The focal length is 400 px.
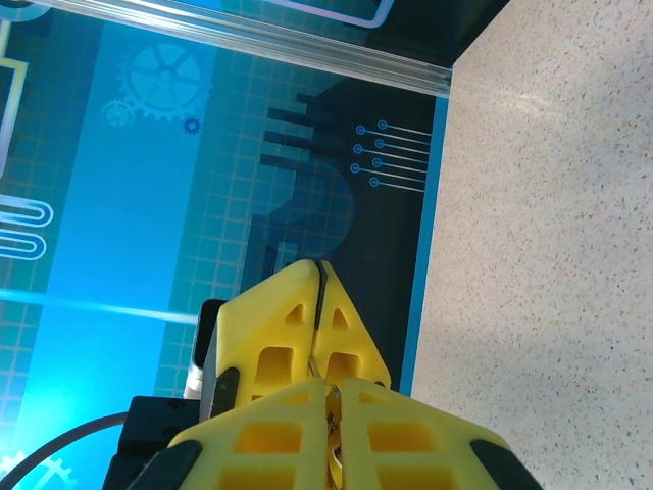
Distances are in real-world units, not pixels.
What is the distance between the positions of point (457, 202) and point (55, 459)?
74.0 cm

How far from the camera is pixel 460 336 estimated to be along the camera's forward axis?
1.669 feet

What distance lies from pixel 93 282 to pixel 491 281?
60.0cm

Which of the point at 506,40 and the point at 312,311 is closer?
the point at 312,311

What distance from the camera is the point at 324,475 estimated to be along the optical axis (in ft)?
0.19

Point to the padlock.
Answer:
(329, 417)

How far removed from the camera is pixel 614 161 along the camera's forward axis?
31.5cm

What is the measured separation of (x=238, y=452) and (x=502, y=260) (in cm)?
43.6

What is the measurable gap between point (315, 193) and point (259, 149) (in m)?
0.12

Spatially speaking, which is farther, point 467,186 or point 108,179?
point 108,179

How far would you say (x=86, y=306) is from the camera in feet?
2.10

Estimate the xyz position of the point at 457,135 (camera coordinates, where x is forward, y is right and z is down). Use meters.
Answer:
(0.623, 0.203, -0.178)

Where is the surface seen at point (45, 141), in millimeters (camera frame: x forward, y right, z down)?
(647, -463, -177)

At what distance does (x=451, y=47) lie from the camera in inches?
26.75

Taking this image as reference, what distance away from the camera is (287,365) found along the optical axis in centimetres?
11.2

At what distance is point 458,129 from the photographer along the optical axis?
623 mm

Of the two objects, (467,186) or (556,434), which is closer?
(556,434)

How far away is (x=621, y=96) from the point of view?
0.32 meters
